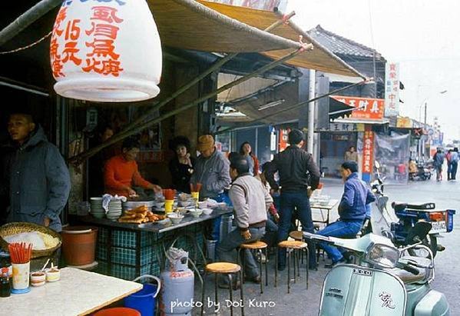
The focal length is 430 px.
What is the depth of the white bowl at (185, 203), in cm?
582.4
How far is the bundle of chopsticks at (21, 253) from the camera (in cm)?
283.2
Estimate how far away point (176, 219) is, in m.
5.029
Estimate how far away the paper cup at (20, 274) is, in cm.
283.2
